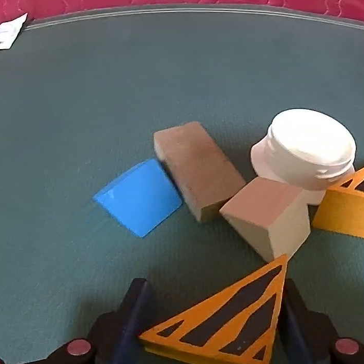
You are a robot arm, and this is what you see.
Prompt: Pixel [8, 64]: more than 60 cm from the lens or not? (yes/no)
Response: No.

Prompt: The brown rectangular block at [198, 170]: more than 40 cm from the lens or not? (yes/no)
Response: No.

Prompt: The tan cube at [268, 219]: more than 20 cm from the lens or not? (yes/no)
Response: No.

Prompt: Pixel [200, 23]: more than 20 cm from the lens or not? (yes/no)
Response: Yes.

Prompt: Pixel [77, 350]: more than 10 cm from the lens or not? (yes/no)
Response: No.

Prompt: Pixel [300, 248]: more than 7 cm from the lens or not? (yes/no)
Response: Yes.

